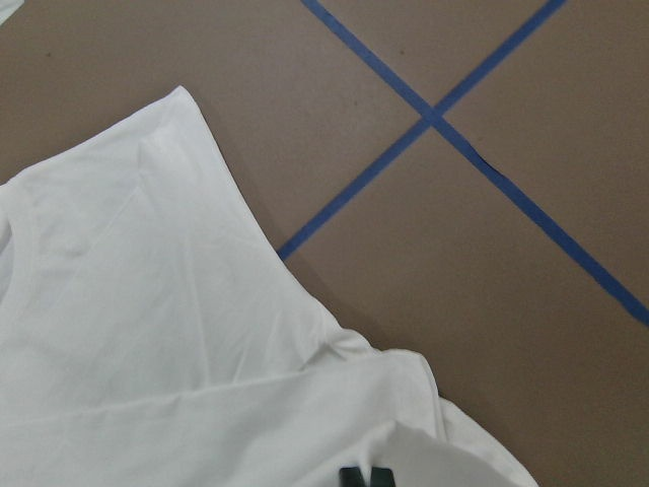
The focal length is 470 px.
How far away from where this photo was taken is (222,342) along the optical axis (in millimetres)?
337

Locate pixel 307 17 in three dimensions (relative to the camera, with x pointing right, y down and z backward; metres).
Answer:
(-0.015, -0.192, -0.401)

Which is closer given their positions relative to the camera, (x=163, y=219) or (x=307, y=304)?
(x=307, y=304)

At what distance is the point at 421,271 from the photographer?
335 mm

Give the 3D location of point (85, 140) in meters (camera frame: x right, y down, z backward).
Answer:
(-0.213, -0.090, -0.415)

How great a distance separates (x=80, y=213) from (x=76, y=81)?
0.133 meters

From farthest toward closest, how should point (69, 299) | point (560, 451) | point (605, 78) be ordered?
point (69, 299) > point (605, 78) > point (560, 451)

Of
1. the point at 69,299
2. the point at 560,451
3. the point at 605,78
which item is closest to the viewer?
the point at 560,451

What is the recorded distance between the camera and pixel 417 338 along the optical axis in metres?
0.326

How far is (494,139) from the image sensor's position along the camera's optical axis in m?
0.343

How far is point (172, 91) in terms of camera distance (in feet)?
1.344

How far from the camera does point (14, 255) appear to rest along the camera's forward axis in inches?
15.29

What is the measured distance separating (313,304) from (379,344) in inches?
2.13

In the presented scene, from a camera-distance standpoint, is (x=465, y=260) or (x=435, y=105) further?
(x=435, y=105)

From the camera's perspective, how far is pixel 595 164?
0.326 metres

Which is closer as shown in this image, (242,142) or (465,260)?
(465,260)

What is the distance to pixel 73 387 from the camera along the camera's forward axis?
354 millimetres

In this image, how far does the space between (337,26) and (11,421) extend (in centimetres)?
40.5

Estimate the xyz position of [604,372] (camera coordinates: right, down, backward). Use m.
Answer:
(0.179, 0.084, -0.301)

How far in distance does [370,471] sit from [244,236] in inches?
8.75

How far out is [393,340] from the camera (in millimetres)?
328

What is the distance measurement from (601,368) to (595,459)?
0.055 metres

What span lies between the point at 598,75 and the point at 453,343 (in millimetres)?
220
